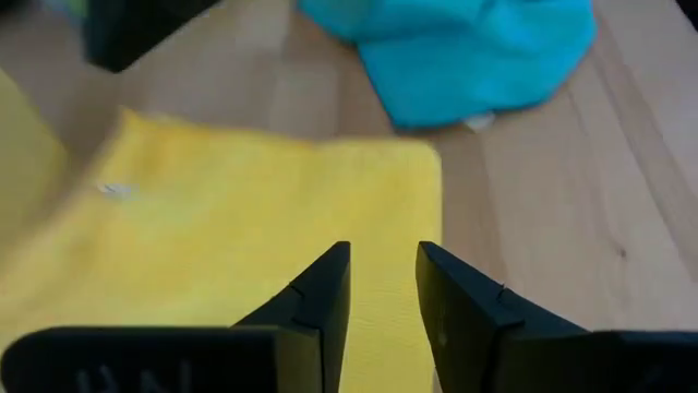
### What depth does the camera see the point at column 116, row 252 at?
About 0.185 metres.

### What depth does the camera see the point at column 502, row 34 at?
About 0.251 metres.

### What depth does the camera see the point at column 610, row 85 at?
About 0.246 metres.

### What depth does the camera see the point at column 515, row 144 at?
About 0.222 metres.

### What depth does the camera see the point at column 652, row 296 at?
About 0.172 metres.

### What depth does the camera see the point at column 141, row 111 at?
About 0.243 metres.

